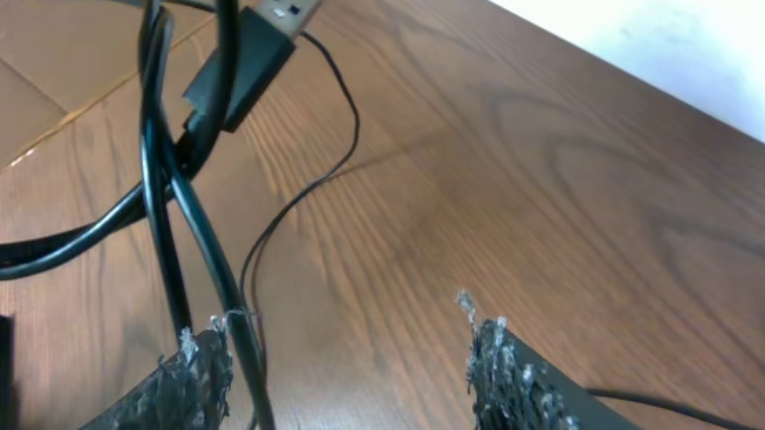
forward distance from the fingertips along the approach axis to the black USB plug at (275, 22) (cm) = 4.1
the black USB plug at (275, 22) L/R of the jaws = left
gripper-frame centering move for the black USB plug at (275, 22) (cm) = left: 1.5, then up: 6.7
